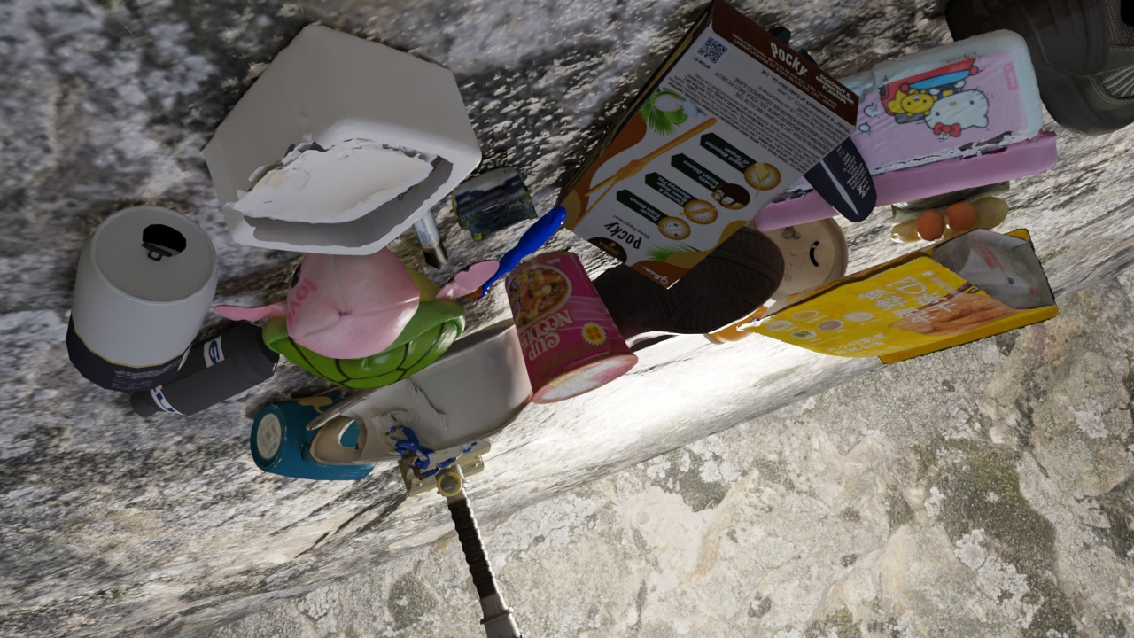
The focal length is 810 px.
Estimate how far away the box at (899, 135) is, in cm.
55.5
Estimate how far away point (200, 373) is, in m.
0.570
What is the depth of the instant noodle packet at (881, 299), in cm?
65.7
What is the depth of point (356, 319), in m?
0.516
